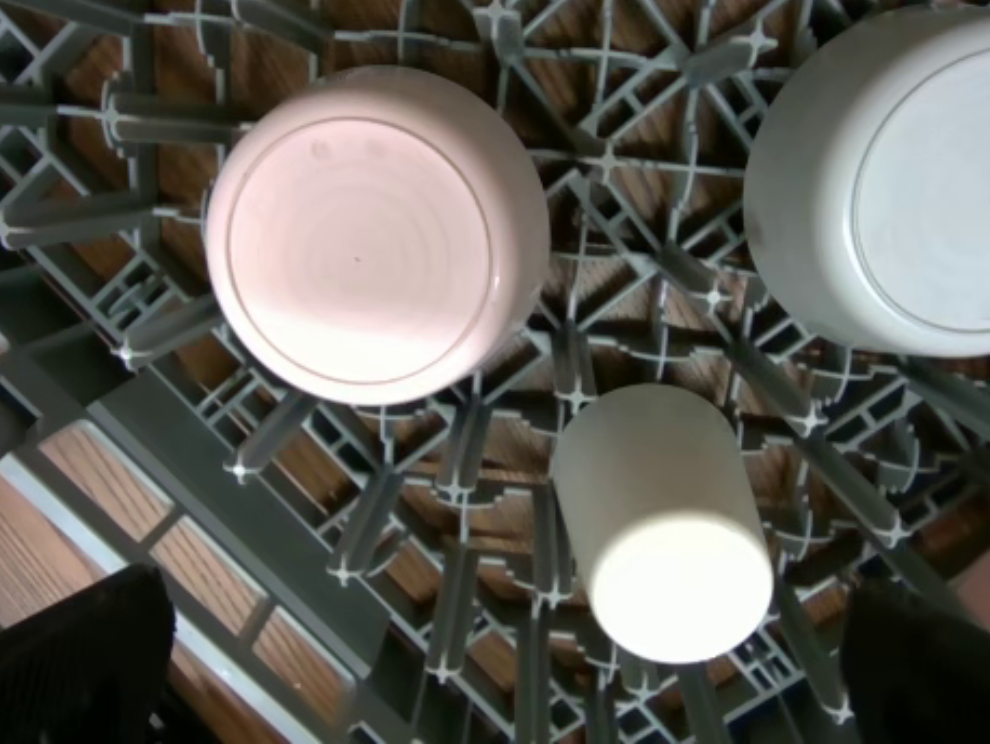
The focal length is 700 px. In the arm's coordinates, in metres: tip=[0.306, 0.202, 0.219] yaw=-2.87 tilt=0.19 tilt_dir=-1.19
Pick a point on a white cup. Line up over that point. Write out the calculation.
White cup: pixel (653, 494)
Going straight down, the gripper lands at: (517, 341)
Gap right in the picture ≈ 0.043 m
Gap up in the picture ≈ -0.040 m
Picture right, in the arm's axes = (cos(yaw), sin(yaw)) = (cos(-2.87), sin(-2.87)) = (-0.963, -0.268)
Picture up, in the arm's axes = (-sin(yaw), cos(yaw)) = (0.268, -0.963)
Move = gap right × picture right + gap up × picture up = 0.043 × (-0.963, -0.268) + (-0.040) × (0.268, -0.963) = (-0.052, 0.027) m
Target = tip + move = (0.306, 0.202) + (-0.052, 0.027) = (0.254, 0.229) m
Length of the move = √((-0.052)² + 0.027²) = 0.059 m
Lined up already (within 0.02 m)? 0.059 ≥ 0.02, so no
